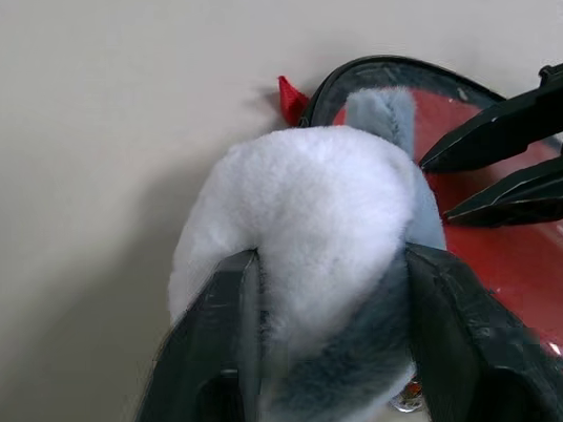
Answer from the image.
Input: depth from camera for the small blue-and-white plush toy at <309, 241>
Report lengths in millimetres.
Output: 86
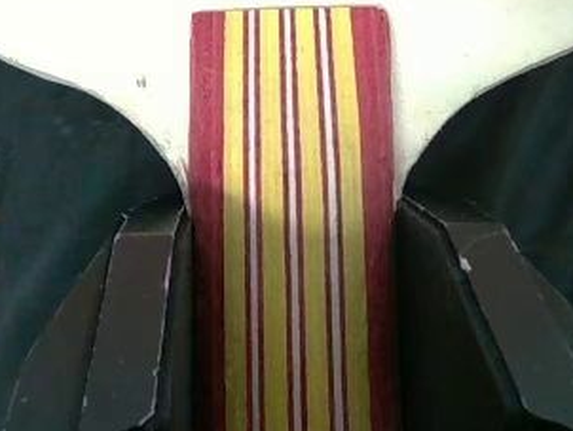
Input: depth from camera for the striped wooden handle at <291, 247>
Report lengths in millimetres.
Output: 86
